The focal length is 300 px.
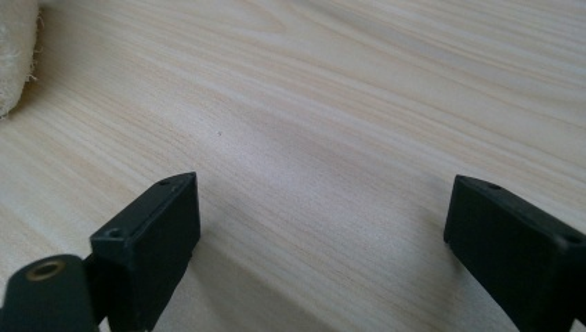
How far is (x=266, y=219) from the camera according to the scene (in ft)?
0.337

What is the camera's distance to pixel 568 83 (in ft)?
0.437

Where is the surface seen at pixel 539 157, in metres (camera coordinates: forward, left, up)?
(0.115, -0.095, 0.003)

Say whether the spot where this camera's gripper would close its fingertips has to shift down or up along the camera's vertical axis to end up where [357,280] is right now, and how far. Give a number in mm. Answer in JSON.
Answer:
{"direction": "down", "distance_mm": 29}

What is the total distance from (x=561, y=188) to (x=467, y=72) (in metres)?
0.061

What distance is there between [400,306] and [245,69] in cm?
11.2

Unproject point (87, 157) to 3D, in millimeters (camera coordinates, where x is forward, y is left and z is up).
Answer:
(114, 79, 3)

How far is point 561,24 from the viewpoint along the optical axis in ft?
0.502

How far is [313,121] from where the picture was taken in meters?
0.123

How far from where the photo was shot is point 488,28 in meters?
0.151

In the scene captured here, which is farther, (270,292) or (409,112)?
(409,112)

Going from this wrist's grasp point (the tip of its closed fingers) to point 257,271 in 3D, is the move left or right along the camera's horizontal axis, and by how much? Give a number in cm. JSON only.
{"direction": "left", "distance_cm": 2.0}

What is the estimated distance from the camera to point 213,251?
0.319ft

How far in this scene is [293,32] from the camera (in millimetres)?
150

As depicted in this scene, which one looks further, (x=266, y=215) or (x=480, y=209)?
(x=266, y=215)

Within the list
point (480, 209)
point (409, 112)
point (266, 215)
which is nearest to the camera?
point (480, 209)

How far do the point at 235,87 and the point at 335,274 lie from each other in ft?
0.285

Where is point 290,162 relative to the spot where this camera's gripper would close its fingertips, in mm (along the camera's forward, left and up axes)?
(1, 9, 8)

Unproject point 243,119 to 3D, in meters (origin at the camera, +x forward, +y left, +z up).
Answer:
(0.123, 0.020, 0.019)

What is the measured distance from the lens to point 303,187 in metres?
0.108

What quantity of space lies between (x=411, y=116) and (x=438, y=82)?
2.5 cm

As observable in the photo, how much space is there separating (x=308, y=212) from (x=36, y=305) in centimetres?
7.3

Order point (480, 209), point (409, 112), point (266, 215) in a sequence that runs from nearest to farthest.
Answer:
point (480, 209) → point (266, 215) → point (409, 112)

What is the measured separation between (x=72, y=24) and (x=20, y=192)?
9.5 centimetres

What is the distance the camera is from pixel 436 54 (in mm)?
142

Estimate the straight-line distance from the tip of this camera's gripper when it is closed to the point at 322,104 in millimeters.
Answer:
36
